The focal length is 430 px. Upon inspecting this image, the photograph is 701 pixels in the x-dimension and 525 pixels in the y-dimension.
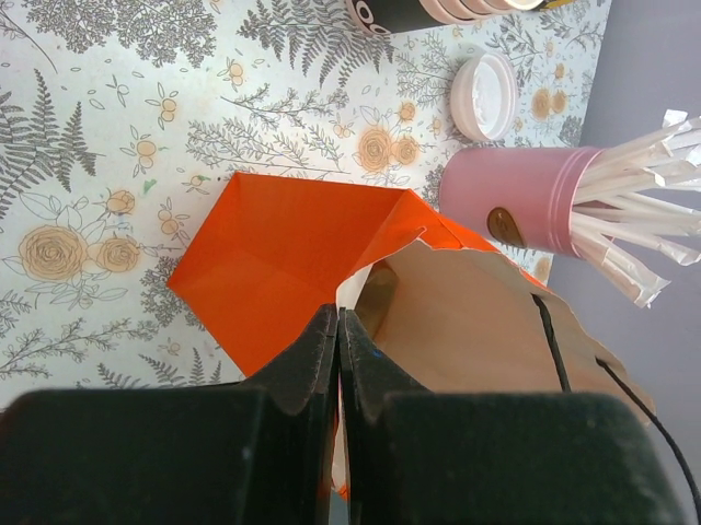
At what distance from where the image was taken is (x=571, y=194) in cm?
36.4

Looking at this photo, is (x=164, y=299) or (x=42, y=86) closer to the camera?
(x=42, y=86)

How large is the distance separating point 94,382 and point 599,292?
65.9cm

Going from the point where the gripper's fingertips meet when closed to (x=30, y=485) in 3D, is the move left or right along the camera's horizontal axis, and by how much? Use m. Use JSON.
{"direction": "left", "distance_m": 0.019}

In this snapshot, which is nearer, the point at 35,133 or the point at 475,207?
the point at 35,133

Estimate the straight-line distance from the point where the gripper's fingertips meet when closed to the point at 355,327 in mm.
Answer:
30

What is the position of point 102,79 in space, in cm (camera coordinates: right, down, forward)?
(-16.4, -12.9, 29.1)

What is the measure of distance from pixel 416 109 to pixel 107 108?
28.9cm

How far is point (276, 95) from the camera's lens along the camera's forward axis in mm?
361

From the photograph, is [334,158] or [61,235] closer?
[61,235]

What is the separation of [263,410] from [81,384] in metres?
0.36

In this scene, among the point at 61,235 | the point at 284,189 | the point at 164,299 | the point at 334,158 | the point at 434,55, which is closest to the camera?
the point at 284,189

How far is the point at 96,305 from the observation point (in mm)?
320

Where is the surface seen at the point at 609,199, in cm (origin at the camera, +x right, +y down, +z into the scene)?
(26.3, -6.6, 41.9)

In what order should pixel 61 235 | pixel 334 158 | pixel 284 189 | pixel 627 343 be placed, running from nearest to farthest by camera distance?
pixel 284 189 → pixel 61 235 → pixel 334 158 → pixel 627 343

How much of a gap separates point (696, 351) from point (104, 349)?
0.67 metres

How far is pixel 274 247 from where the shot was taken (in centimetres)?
25.0

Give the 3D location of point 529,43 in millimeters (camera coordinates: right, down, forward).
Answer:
(230, -274, 521)

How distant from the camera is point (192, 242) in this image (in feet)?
1.12

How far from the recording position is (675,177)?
356mm

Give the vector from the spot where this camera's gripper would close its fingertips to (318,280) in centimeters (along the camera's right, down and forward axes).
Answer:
(-1.0, -1.1, 5.7)

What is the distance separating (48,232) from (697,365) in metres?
0.72

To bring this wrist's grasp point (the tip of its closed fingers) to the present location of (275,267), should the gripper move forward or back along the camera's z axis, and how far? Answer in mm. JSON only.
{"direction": "forward", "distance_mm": 92}

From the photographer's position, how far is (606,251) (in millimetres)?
381

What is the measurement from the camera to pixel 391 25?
359mm

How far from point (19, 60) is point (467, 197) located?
0.39 m

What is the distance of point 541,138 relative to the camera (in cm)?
57.5
